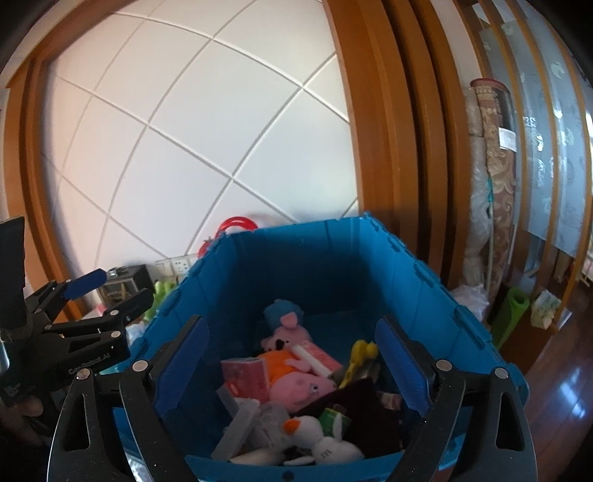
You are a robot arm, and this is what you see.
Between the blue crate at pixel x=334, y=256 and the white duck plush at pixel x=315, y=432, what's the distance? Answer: About 0.460 meters.
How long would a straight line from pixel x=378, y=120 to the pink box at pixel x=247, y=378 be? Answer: About 0.786 meters.
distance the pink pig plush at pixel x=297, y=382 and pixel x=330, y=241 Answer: About 0.374 meters.
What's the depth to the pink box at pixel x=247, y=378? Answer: About 0.350 meters.
